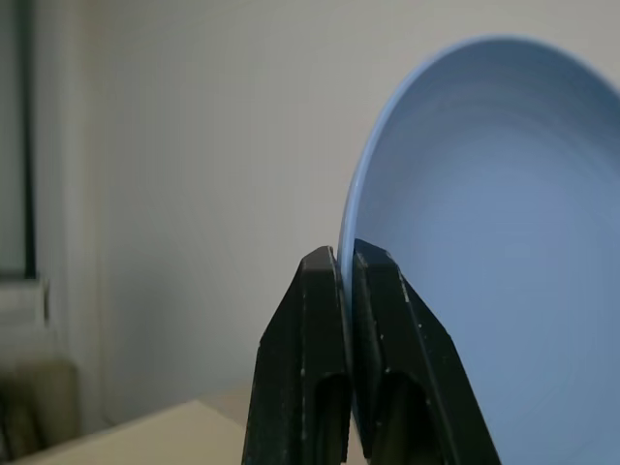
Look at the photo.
Less than 0.2m from the camera: is that where the spot at x=514, y=343 is?
Answer: yes
What's the range from the camera to the spot at x=462, y=233? Roughly is fine.
Answer: 0.13m
Estimate the true distance between the spot at x=578, y=141 and the spot at x=284, y=318. Roughly is fine.
Answer: 0.15m
How far into the scene is the spot at x=284, y=318, counting from the camera? Roughly is fine.
Answer: 0.07m
Is the camera more than 0.3m away from the spot at x=598, y=310?
Answer: no
